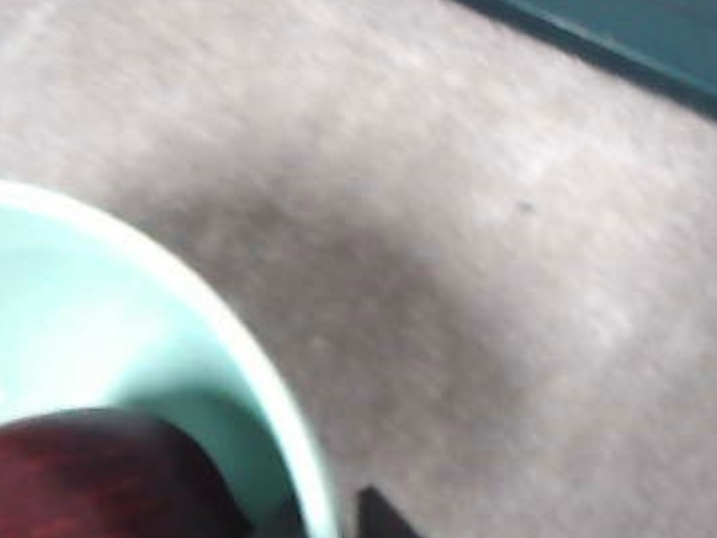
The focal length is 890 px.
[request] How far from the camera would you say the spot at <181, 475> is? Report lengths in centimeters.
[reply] 13.0
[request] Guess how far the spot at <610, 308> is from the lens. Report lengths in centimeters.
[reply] 15.5
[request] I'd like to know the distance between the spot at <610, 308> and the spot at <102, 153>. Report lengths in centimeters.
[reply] 10.3
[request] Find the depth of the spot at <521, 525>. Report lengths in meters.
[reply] 0.151
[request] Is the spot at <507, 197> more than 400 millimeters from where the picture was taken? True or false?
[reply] false
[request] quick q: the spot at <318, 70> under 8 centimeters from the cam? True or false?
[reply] false
